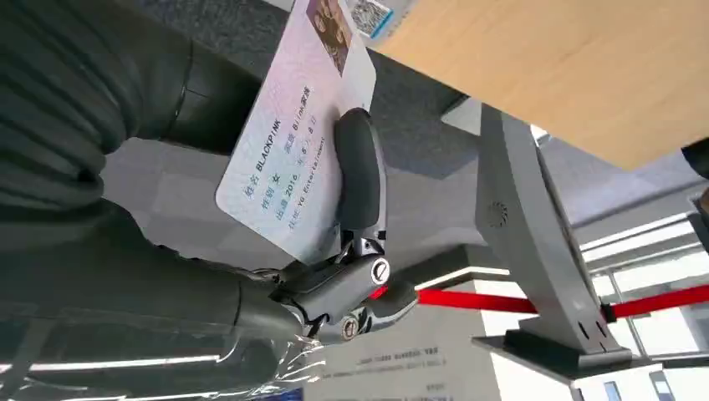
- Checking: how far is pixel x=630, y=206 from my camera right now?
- 296.2 centimeters
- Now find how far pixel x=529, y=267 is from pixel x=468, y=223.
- 175.6 centimeters
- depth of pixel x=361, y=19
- 21.4 centimeters
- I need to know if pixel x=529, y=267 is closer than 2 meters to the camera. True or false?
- true
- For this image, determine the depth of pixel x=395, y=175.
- 205.6 centimeters
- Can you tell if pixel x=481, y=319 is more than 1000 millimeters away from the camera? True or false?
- true
